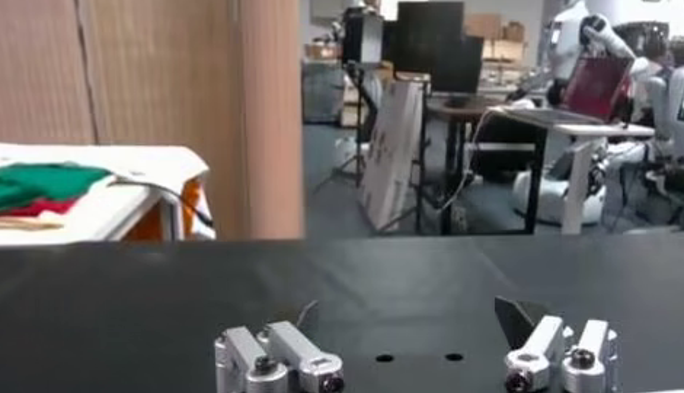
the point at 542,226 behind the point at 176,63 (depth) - 3.8 ft
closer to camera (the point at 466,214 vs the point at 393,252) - the point at 393,252
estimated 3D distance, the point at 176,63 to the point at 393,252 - 4.6 ft
